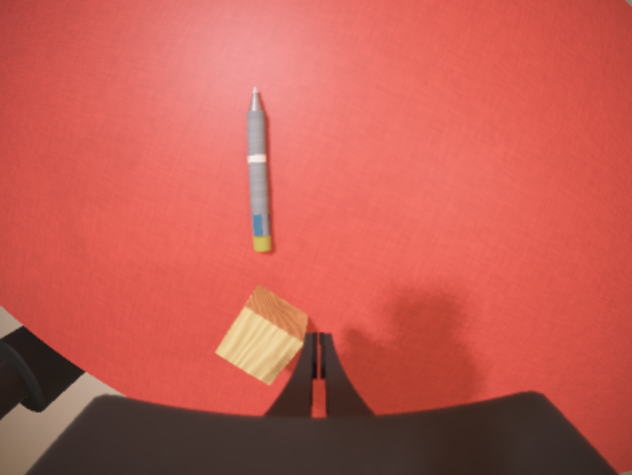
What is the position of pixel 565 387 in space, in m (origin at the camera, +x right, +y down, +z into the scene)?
(0.228, 0.141, 0.212)

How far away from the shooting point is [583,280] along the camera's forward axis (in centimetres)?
19.2

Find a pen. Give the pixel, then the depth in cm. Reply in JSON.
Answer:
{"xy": [259, 175], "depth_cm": 17.5}

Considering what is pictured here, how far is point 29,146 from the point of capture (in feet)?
0.61

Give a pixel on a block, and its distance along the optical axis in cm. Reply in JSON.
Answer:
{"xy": [263, 336], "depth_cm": 16.6}

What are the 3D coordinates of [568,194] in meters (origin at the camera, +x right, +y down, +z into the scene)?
(0.180, -0.028, 0.180)

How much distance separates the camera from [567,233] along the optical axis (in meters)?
0.18

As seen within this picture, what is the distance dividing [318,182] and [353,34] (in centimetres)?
9.4

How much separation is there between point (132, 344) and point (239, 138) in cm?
17.4

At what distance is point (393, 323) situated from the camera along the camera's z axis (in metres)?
0.20

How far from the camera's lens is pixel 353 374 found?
0.689 ft

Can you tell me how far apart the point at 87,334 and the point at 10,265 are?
111 mm

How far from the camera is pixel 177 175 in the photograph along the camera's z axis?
187 mm

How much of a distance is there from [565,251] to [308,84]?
0.21 meters

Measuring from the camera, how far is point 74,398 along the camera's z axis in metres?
1.26

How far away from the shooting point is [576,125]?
169mm
